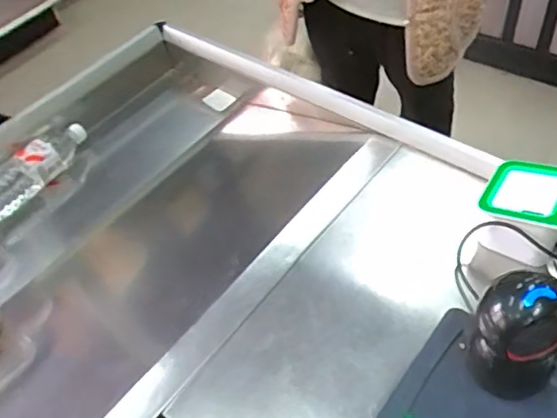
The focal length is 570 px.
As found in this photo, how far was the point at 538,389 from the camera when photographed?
607mm

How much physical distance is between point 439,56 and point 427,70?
0.040m

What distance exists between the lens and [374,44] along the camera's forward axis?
1.292m

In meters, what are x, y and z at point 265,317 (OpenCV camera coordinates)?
(-0.016, 0.137, 0.724)

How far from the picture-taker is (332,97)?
951mm

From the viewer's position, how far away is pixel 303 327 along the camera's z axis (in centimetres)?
71.3

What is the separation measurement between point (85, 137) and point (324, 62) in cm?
62.7

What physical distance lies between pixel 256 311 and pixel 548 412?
0.352m

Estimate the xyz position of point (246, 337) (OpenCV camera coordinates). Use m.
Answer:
(-0.039, 0.158, 0.708)

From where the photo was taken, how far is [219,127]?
1143 millimetres

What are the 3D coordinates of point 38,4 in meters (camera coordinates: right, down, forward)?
(-1.042, -0.888, 2.539)

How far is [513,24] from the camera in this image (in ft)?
7.038

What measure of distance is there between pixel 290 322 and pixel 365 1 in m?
0.746

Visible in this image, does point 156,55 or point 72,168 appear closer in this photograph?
point 72,168

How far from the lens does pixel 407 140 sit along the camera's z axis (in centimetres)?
88.7

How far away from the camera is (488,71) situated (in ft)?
7.656

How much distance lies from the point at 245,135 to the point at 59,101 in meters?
0.352

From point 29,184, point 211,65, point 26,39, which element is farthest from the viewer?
point 26,39

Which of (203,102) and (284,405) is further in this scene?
(203,102)

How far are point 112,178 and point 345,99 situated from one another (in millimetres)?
476

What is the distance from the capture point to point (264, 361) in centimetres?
68.4

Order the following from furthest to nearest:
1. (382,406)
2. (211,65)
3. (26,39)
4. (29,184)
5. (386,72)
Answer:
(26,39)
(386,72)
(211,65)
(29,184)
(382,406)

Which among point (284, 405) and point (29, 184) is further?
point (29, 184)
